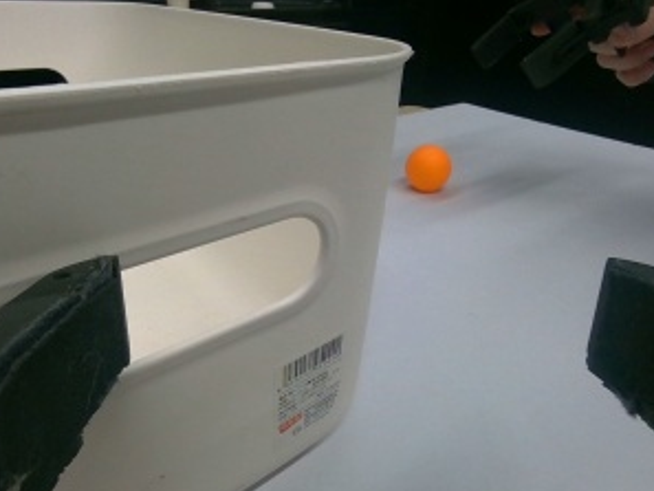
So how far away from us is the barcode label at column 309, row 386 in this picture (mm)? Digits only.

177

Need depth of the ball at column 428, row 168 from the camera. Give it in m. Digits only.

0.414

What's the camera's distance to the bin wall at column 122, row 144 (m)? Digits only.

0.096

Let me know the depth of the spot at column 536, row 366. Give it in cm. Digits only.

25.0

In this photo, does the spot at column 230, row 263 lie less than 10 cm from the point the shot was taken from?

No.

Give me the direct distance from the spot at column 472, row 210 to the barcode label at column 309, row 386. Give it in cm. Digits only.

27.0

